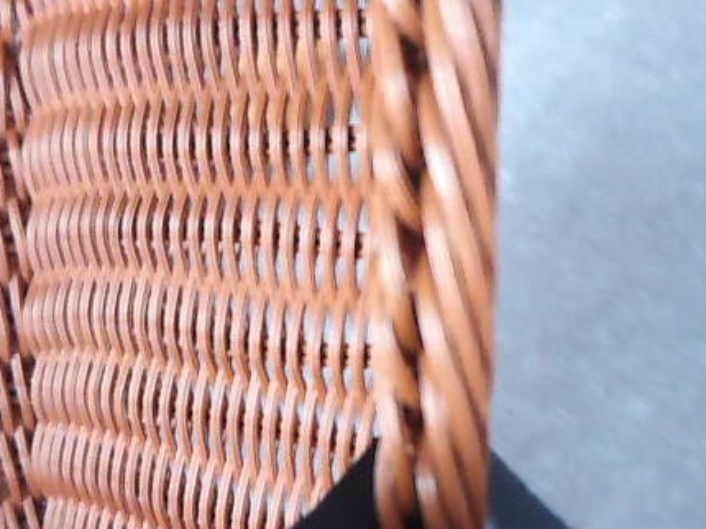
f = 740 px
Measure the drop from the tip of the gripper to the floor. 26.8 cm.
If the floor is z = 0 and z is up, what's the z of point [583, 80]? 0.0 cm.
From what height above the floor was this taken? 40.0 cm.
